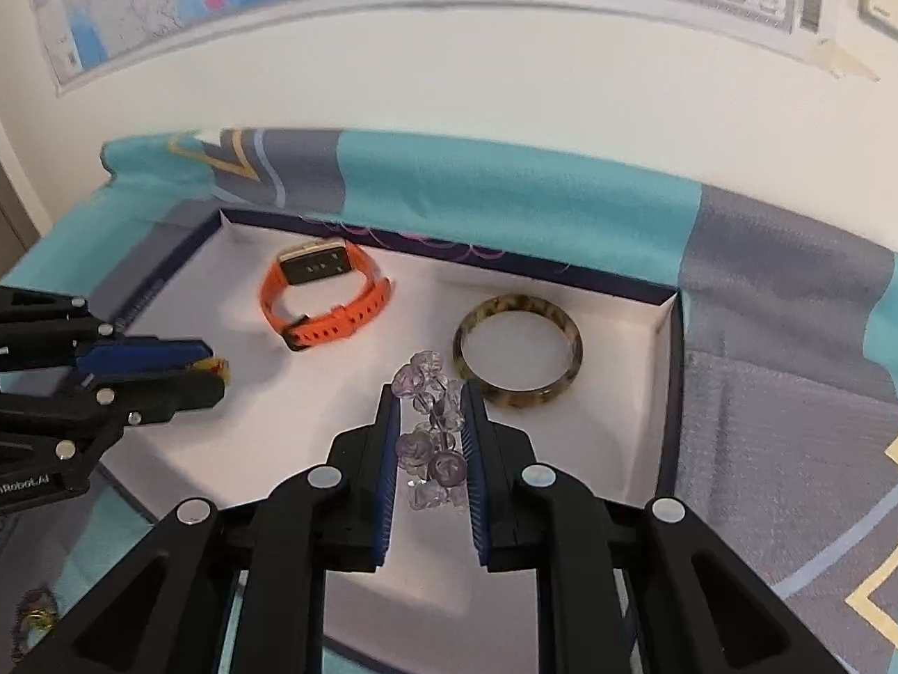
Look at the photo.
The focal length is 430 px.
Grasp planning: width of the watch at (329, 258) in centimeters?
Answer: 6.5cm.
